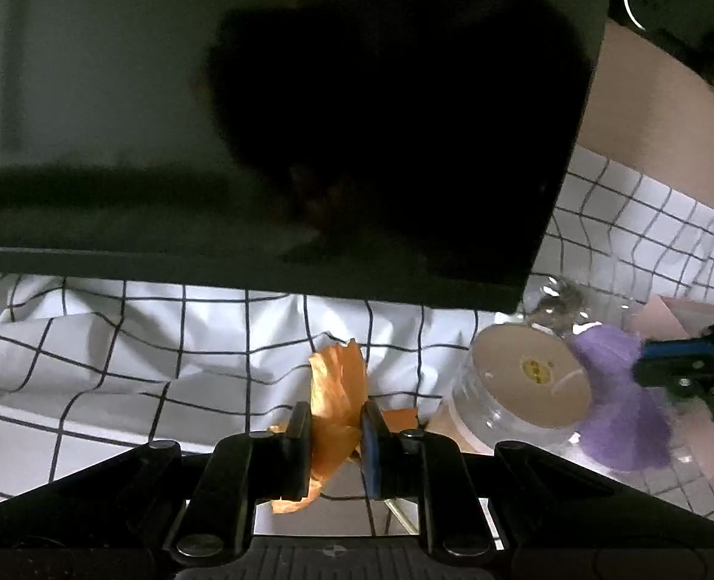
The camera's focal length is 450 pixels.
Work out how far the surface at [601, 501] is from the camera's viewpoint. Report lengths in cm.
Approx. 6.5 centimetres.

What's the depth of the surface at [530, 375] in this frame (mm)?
Approx. 213 millimetres.

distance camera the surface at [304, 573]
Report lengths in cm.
Approx. 5.3 centimetres.

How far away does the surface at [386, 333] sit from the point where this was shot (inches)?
Approx. 12.5 inches.

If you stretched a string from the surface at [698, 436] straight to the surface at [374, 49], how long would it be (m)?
Approx. 0.406 metres.

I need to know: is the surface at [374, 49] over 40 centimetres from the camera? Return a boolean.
False

